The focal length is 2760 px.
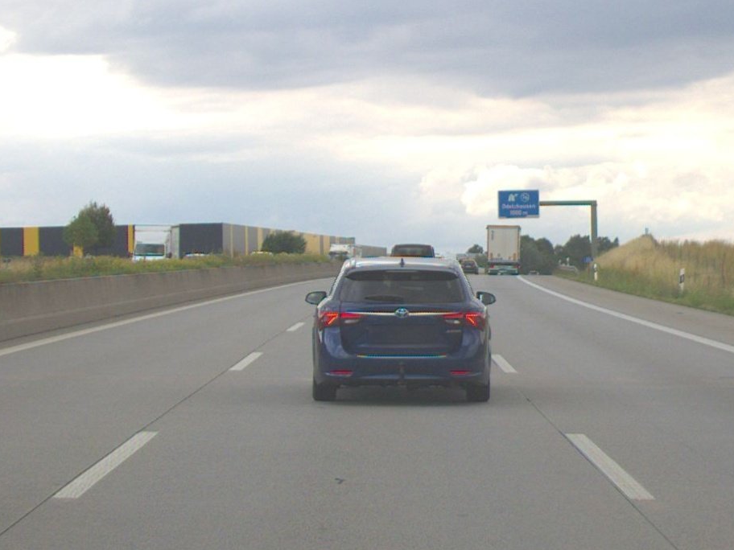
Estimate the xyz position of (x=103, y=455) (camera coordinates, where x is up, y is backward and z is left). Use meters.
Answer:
(-1.31, -20.09, 1.92)

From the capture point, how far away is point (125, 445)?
21.0 metres

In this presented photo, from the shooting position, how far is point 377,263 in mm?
25748

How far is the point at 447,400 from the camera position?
90.6ft

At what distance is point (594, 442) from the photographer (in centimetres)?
2172

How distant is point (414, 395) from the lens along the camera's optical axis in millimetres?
28197

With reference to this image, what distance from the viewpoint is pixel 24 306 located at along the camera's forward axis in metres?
45.2

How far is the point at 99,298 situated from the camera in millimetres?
55721

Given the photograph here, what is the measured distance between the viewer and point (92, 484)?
1742 centimetres

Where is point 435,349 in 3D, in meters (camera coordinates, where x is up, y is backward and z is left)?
(-0.67, -24.90, -0.62)

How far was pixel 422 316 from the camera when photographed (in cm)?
2513

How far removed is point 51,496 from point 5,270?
29.1 metres

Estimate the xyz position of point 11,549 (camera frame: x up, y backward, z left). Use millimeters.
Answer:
(-1379, -13931, 1791)
